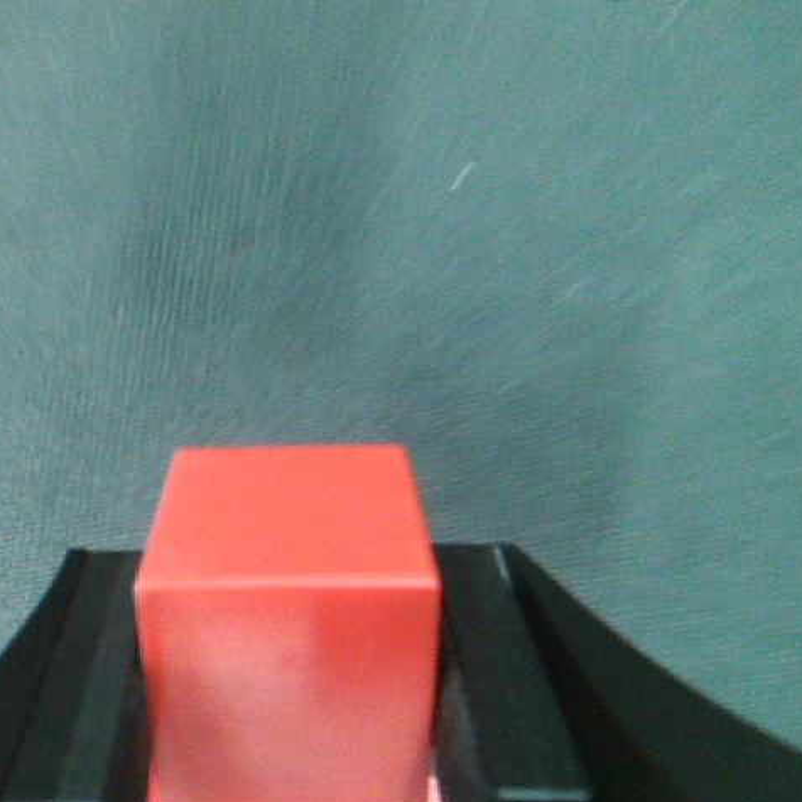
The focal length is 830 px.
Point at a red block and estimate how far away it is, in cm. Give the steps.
Location: (287, 583)
Edge pixels: (139, 628), (438, 628)
Size in pixels = 438 - 139 = 299 px
Real size ≈ 3.2 cm
Depth = focal length · real size / size in pixels = 830 · 3.2 / 299 = 8.9 cm
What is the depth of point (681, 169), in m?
0.189
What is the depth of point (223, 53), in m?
0.204
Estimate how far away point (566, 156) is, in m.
0.193
